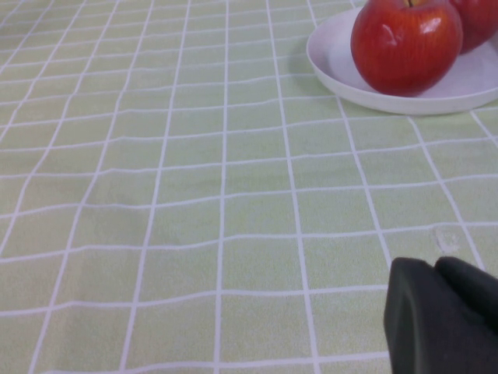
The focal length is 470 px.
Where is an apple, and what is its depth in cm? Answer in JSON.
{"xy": [407, 42], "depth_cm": 33.2}
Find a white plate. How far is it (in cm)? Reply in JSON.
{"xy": [469, 86], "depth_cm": 37.6}
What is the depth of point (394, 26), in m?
0.336
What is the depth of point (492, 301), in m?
0.087
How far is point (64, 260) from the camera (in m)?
0.284
